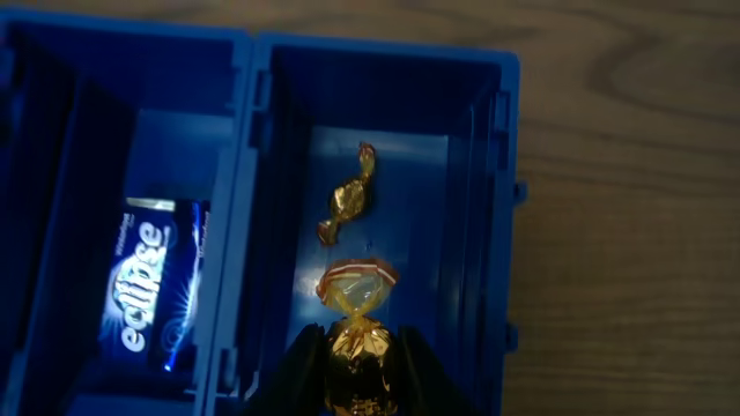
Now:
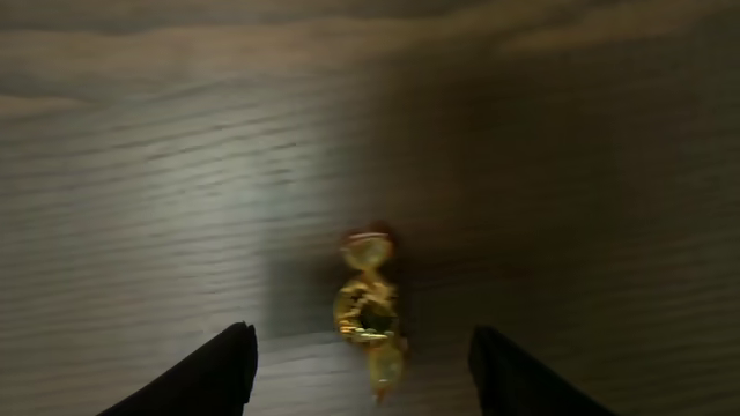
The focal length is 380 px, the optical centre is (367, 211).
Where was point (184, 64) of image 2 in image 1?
out of view
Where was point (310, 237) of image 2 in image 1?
out of view
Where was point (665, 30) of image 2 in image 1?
out of view
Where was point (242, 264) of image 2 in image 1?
out of view
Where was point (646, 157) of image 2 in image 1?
out of view
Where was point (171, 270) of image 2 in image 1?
out of view
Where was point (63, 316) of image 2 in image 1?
out of view
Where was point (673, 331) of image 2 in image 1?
out of view
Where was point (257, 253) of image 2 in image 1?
out of view
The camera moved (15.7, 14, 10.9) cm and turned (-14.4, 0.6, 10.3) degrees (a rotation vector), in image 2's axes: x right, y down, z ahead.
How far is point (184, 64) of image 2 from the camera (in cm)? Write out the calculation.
Match in image 1: out of view, so can't triangulate
Depth by eye ≈ 12.1 cm
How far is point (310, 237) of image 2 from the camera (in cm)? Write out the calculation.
Match in image 1: out of view, so can't triangulate
Depth by eye ≈ 12.9 cm
